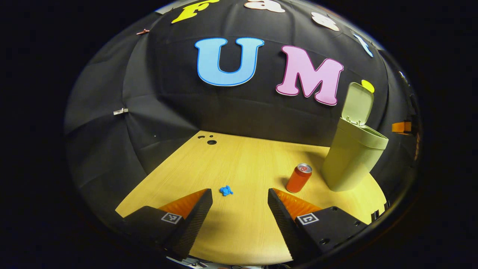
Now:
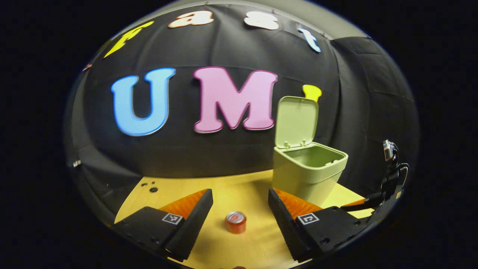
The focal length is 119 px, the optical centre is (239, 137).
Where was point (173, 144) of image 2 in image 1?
[250, 100]
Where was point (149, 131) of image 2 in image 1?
[232, 83]
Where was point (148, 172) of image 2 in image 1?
[207, 126]
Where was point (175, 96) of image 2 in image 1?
[263, 60]
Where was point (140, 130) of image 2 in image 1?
[222, 81]
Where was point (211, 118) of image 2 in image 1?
[291, 84]
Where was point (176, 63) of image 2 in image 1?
[263, 36]
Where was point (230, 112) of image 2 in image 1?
[306, 83]
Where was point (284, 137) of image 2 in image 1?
[347, 112]
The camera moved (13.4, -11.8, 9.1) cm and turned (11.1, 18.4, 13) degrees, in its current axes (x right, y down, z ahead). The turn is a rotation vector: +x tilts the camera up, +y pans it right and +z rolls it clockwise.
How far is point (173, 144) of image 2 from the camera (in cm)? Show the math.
In image 1: (250, 100)
Lens distortion: too large to triangulate
Estimated depth: about 48.1 cm
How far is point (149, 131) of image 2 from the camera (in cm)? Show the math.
In image 1: (232, 83)
Lens distortion: too large to triangulate
Estimated depth: about 41.7 cm
